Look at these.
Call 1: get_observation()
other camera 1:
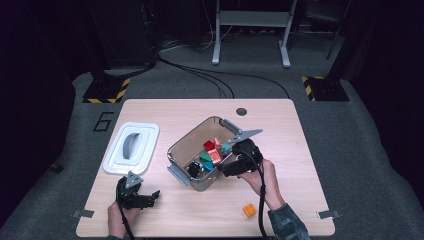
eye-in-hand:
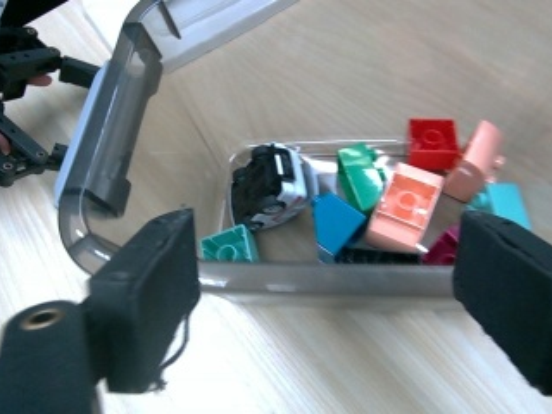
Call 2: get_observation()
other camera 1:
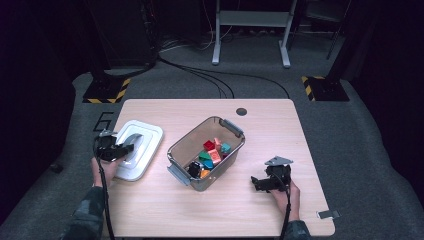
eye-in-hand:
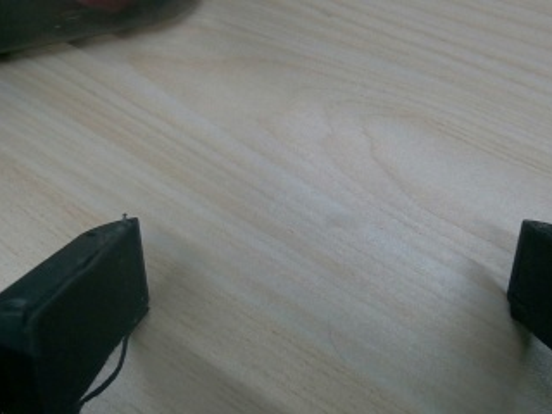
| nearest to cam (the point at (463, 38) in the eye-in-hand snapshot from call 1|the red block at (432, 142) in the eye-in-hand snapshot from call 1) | The red block at (432, 142) in the eye-in-hand snapshot from call 1 |
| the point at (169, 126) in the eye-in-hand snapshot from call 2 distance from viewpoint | 12.4 centimeters |
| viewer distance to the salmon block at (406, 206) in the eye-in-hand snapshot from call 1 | 23.6 centimeters |
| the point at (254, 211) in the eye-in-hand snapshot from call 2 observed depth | 10.9 centimeters |
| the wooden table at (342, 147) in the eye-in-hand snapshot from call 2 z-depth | 11.8 centimeters |
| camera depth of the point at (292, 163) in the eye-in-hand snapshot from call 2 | 11.6 centimeters |
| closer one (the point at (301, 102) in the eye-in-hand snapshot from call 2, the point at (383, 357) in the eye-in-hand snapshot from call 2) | The point at (383, 357) in the eye-in-hand snapshot from call 2 |
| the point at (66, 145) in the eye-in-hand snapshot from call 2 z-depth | 12.3 centimeters |
